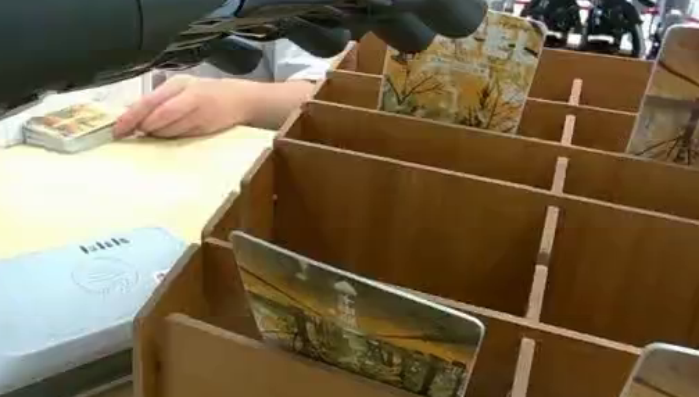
In this image, the depth of the point at (479, 217) is roughly 7.6 inches.
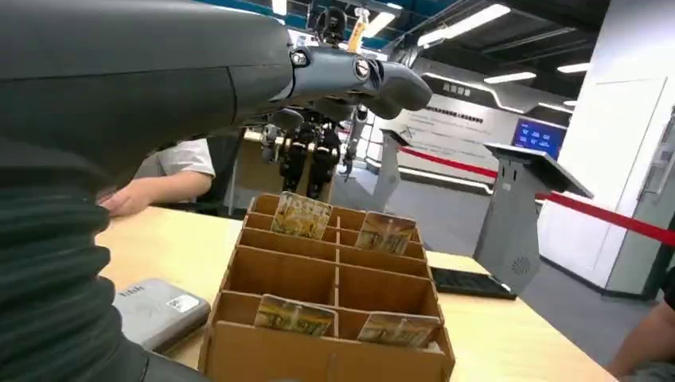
In this image, the depth of the sensor at (159, 301) is roughly 13.0 inches.
